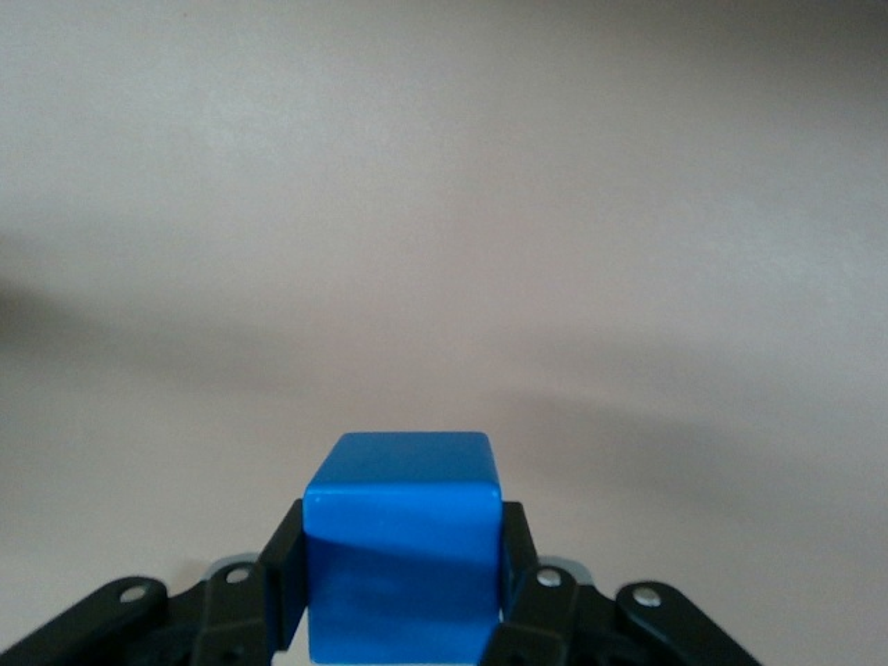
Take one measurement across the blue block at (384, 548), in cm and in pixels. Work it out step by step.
True size ≈ 4.7 cm
Edges: (307, 548), (498, 548)
Apparent size = 498 - 307 = 191 px
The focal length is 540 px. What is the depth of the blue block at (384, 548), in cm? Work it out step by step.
Depth = focal length × true size / apparent size = 540 × 4.7 / 191 = 13.3 cm
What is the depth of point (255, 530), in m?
0.474
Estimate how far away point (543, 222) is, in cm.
40.7
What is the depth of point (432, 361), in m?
0.433
